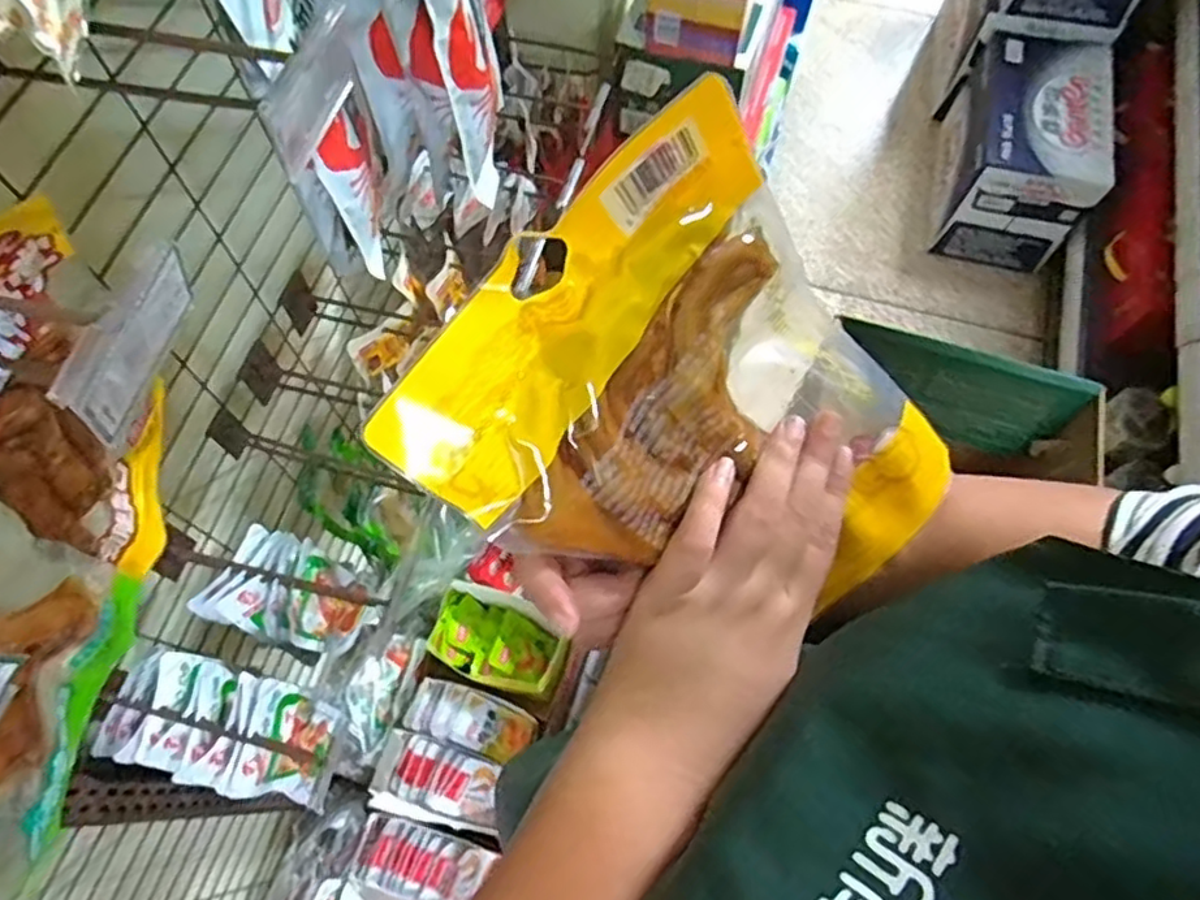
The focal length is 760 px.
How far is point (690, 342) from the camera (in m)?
0.287
